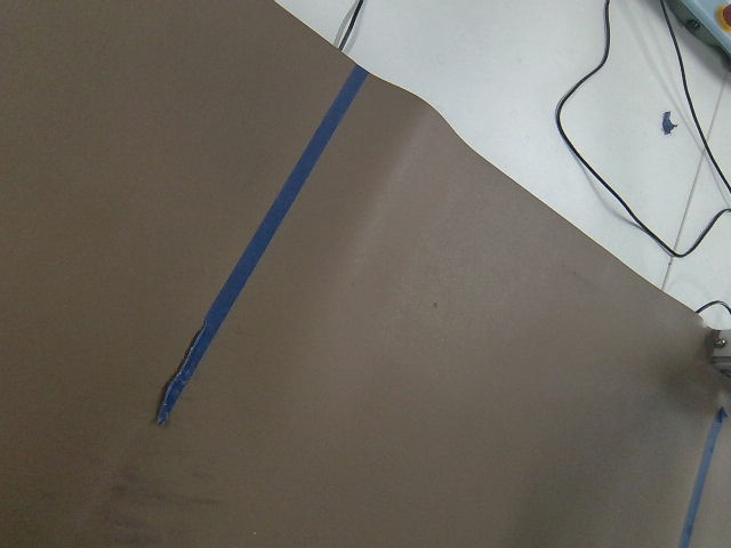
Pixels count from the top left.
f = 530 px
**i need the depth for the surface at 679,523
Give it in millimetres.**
413 millimeters.

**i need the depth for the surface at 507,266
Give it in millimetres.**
382 millimeters.

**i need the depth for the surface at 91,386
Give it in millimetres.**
273 millimeters.

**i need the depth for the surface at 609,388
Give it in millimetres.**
403 millimeters.

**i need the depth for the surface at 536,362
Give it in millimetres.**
381 millimeters.

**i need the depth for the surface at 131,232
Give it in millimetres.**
290 millimeters.

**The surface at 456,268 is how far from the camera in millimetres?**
365 millimeters.

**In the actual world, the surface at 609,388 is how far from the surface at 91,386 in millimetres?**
352 millimeters.

